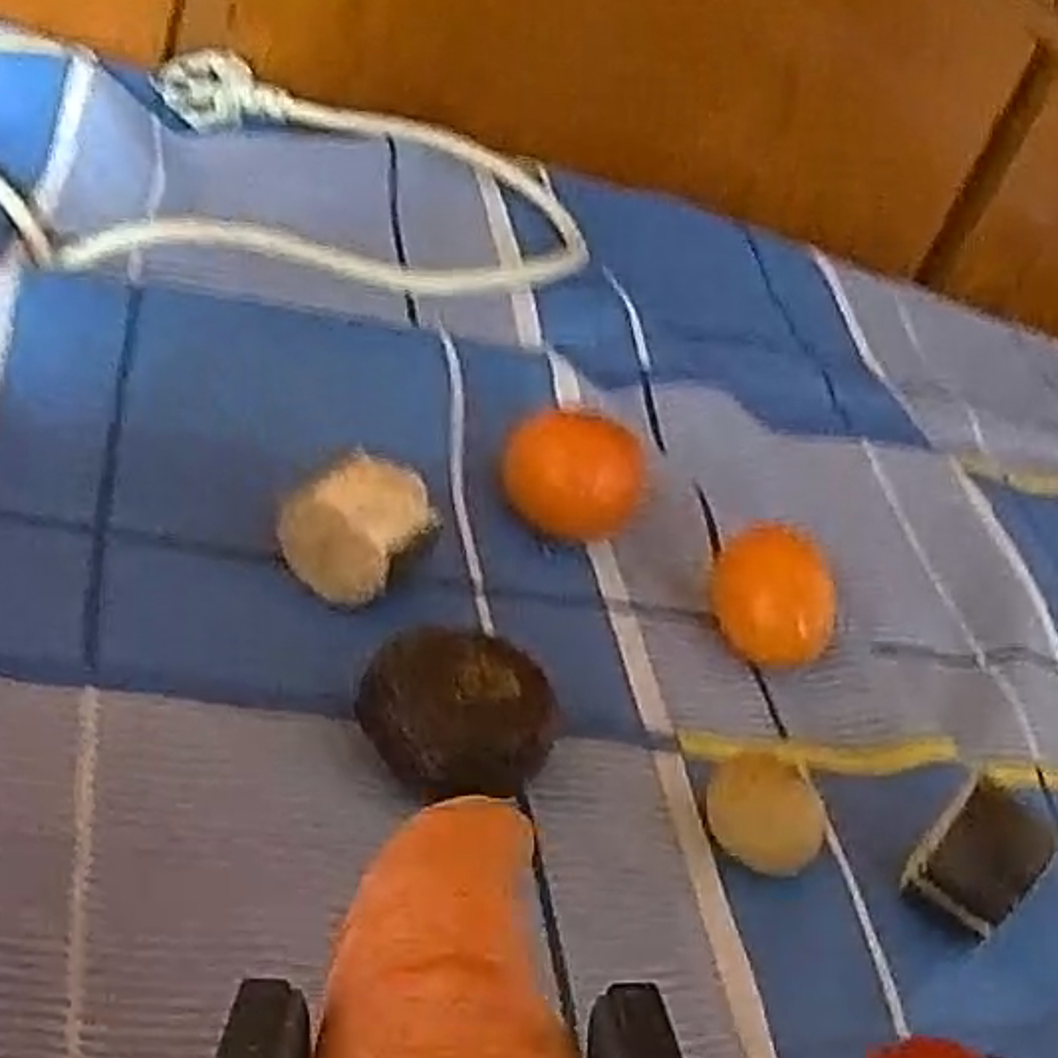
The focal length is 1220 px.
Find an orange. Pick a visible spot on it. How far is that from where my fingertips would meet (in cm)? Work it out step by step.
Where the fingertips would meet: at (439, 1011), depth ≈ 13.1 cm
Orange: at (767, 588), depth ≈ 31.5 cm
Ahead = object depth − fingertip depth = 31.5 − 13.1 = 18.4 cm
Right of the fingertips ≈ 8.7 cm
Down from the fingertips ≈ -6.3 cm
Total distance = √(ahead² + right² + down²) = √(18.4² + 8.7² + (-6.3)²) = 21.3 cm
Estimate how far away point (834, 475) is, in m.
0.41
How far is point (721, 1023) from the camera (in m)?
0.24
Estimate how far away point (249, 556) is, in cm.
29.4
